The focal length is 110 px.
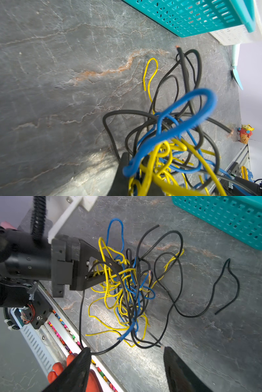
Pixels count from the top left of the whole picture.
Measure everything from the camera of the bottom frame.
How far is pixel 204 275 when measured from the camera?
212mm

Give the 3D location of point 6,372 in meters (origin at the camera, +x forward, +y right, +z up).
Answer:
(0.307, -0.354, -0.209)

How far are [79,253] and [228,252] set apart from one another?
0.834 ft

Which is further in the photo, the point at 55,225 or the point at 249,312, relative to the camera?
the point at 249,312

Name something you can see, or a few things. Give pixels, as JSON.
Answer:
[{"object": "black strand", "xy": [104, 351]}]

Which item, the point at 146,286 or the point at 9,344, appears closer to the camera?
the point at 146,286

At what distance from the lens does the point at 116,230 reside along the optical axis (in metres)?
0.27

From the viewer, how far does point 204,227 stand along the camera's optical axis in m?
0.22

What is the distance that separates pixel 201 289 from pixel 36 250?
262 millimetres

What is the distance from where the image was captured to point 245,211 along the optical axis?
0.14 m

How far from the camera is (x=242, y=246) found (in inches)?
7.94

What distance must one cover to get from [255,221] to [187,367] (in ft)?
0.66

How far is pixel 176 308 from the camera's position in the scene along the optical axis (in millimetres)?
216

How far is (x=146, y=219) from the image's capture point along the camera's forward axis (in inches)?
10.07

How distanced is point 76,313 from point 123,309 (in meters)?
0.13

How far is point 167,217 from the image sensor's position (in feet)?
0.80

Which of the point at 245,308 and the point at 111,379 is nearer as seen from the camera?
the point at 245,308

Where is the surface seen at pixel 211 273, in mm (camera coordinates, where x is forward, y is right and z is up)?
(209, 150, 36)
